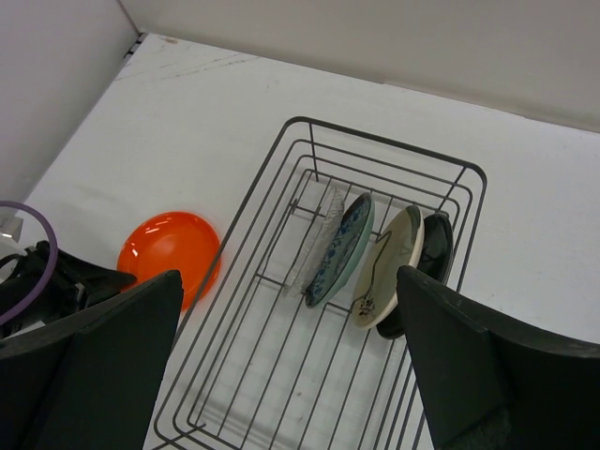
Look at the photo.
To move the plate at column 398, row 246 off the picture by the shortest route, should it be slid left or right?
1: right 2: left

1

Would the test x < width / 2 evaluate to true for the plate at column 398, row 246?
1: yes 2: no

2

